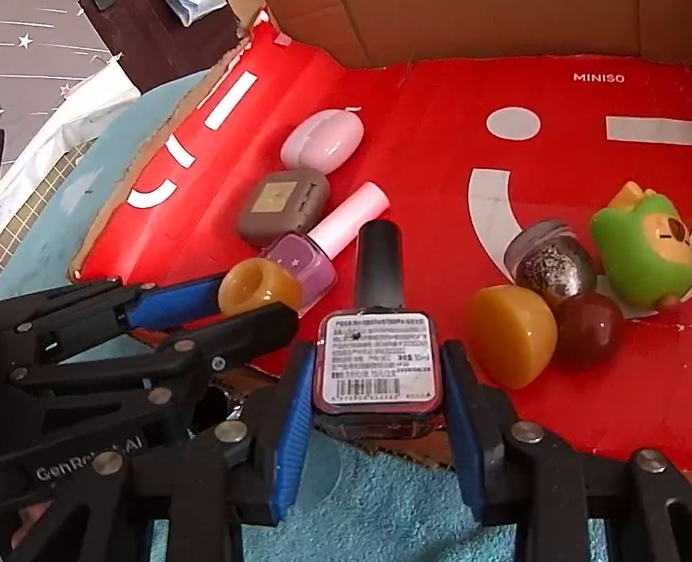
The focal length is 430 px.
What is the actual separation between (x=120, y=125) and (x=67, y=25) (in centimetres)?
34.4

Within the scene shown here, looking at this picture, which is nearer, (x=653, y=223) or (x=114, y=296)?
(x=653, y=223)

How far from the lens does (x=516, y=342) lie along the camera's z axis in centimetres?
12.7

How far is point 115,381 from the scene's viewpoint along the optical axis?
4.50 inches

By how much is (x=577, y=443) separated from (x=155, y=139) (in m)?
0.279

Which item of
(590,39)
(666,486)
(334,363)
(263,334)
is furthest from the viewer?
(590,39)

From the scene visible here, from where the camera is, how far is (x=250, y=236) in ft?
0.757

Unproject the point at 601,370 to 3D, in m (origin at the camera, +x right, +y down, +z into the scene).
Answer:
(0.094, 0.035, 0.135)

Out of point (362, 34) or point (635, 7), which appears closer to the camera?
point (635, 7)

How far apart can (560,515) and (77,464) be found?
0.365 ft

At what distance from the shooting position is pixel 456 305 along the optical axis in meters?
0.174

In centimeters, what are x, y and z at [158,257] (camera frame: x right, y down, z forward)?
(-11.6, -1.3, 24.4)

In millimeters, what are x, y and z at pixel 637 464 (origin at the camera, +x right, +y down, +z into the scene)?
(56, 38, 63)

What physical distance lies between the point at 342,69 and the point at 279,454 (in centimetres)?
32.4

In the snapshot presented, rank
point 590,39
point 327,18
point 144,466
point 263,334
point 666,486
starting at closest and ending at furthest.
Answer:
1. point 666,486
2. point 144,466
3. point 263,334
4. point 590,39
5. point 327,18

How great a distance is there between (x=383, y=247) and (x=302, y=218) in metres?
0.082

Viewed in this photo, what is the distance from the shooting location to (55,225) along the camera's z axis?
1.385 feet

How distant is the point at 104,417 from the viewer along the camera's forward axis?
0.317 feet

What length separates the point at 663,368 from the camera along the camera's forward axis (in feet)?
0.404

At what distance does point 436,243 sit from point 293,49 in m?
0.228

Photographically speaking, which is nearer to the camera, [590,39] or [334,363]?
[334,363]

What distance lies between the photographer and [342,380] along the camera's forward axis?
0.110 metres

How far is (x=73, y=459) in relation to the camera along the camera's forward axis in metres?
0.088
